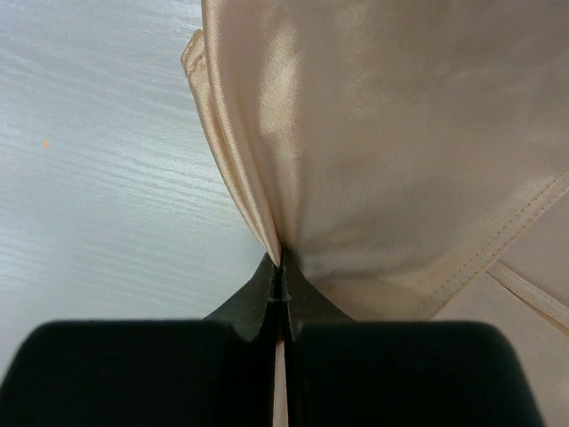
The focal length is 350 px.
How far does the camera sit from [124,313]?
0.540ft

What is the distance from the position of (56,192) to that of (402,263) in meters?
0.153

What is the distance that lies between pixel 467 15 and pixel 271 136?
8.0 centimetres

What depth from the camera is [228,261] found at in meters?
0.153

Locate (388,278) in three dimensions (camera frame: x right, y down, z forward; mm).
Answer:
(45, 27, 148)

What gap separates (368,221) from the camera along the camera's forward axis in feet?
0.458

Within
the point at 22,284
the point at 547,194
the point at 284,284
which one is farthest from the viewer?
the point at 22,284

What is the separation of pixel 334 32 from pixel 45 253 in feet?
0.516

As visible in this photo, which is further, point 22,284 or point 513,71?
point 22,284

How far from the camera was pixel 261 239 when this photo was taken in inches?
5.52

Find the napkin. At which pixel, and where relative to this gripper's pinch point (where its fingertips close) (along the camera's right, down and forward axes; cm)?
(373, 133), offset (3.7, -5.1, -1.7)

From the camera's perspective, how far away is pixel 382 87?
0.128 metres

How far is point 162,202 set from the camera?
0.487 ft

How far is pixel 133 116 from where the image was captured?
0.459 feet

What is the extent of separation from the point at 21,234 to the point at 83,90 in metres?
0.074

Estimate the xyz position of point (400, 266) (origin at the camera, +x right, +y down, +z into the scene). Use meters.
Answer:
(0.049, 0.022, 0.145)

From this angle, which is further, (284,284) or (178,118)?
(178,118)

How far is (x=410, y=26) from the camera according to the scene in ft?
0.398
